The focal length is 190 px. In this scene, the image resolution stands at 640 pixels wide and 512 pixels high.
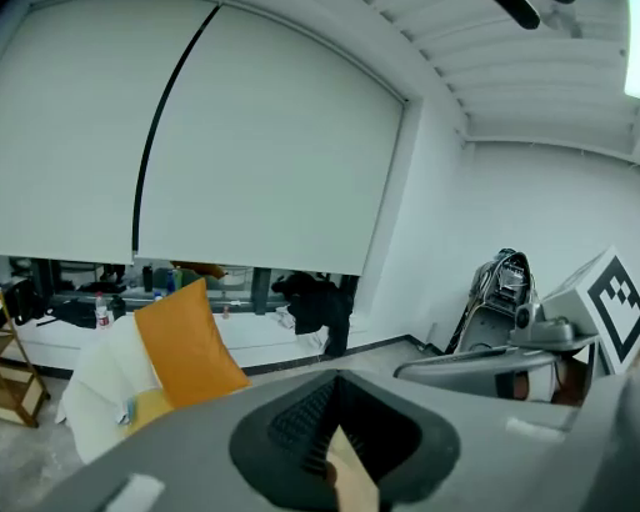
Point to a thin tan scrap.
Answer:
(355, 495)

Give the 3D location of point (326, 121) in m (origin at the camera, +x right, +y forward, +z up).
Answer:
(0.035, 1.250, 0.990)

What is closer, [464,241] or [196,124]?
[196,124]

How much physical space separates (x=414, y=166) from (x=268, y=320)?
5.813 feet

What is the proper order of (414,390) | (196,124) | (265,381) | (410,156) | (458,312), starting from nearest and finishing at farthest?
(414,390) → (196,124) → (265,381) → (410,156) → (458,312)

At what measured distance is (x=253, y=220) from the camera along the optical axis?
119.1 centimetres

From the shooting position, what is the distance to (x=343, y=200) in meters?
1.469

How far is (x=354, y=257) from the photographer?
1.656 meters

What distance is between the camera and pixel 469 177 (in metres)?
1.737

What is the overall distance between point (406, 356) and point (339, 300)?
3.607 ft

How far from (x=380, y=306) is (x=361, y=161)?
1301 millimetres

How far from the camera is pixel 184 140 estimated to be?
89.7 centimetres

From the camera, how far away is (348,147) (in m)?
1.380

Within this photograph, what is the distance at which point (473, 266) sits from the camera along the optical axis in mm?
1650

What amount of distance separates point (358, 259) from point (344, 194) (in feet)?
1.920

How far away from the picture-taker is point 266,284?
137.4 centimetres

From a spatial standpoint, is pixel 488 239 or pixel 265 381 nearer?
pixel 265 381

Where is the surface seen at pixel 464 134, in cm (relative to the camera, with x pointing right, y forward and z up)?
(168.1, 171.5, 152.4)
